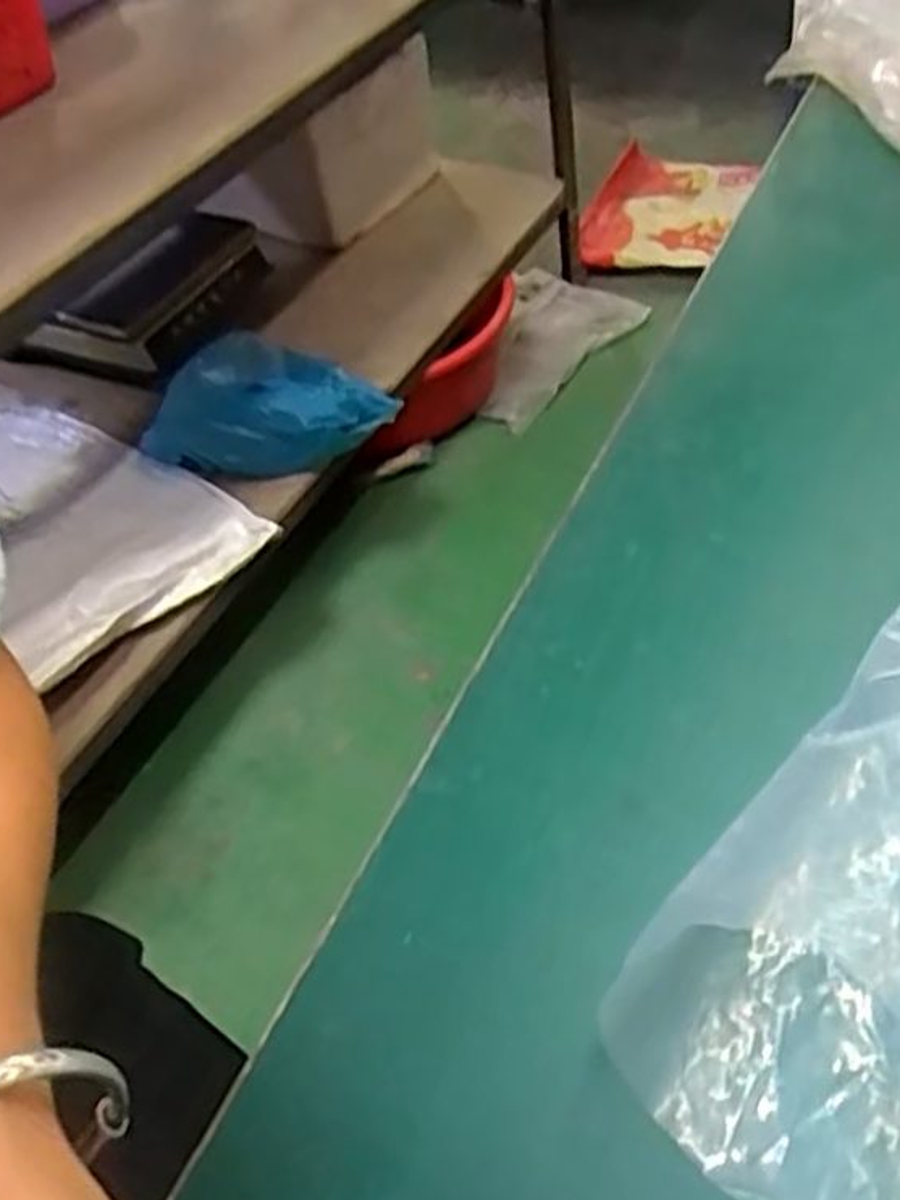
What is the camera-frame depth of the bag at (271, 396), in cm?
125.1
